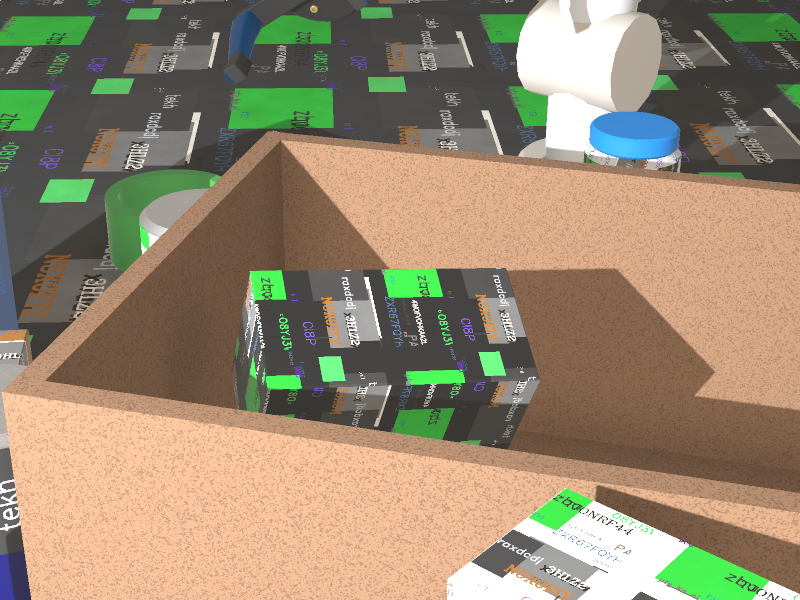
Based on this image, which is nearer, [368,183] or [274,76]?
[368,183]

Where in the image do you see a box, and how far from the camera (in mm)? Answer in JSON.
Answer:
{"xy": [387, 351], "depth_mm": 604}

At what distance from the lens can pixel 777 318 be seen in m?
0.73

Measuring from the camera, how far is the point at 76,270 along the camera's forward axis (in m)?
1.00

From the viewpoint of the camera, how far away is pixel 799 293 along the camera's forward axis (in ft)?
2.37

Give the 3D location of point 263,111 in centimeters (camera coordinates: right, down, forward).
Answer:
(-13.3, -18.3, 131.8)

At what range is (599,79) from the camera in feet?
3.41

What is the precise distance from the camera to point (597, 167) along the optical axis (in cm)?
72.6

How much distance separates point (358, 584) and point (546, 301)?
0.951 feet

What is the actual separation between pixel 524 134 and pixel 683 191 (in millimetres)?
564

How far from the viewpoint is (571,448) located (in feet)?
2.58

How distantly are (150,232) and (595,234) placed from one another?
0.26 m

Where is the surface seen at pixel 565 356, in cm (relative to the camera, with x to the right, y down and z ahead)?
(9.4, 3.2, 77.3)

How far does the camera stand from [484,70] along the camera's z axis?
144.3cm

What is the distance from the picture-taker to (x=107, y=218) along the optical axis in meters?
0.99

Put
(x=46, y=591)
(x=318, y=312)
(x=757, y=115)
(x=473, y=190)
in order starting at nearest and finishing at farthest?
1. (x=46, y=591)
2. (x=318, y=312)
3. (x=473, y=190)
4. (x=757, y=115)

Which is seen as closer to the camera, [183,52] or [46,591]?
[46,591]

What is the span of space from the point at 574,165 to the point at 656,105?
649 millimetres
